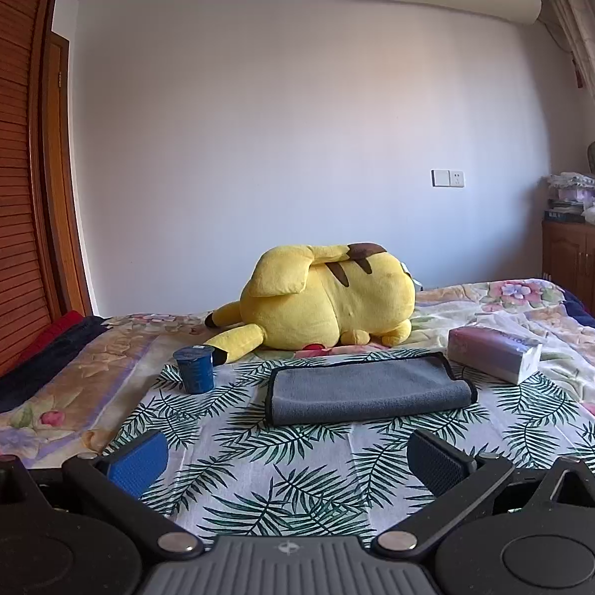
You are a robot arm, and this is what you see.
(1) width of the blue cup located at <194, 369> (mm)? Tell me briefly.
Solution: 55 mm, roughly.
(2) For the yellow plush toy located at <327, 302> and the blue cup located at <194, 369>, whose distance to the camera is larger? Answer in a sentence.
Solution: The yellow plush toy, it's more distant.
(3) which one is more distant the palm-leaf cloth located at <286, 474> or the grey towel located at <363, 387>
Tell me briefly.
Solution: The grey towel.
(4) How wide is the yellow plush toy located at <327, 302>, so I know how far to open the claw (mm)? Answer in a sentence.
Solution: I'd estimate 205 mm.
(5) How distant is the palm-leaf cloth located at <286, 474> from the blue cup located at <194, 369> (mm)? Tell me briefly.
Solution: Estimated: 245 mm.
(6) distance the grey towel located at <363, 387> and the tissue box located at <493, 352>
Answer in mm. Answer in a sentence.
Solution: That's roughly 214 mm.
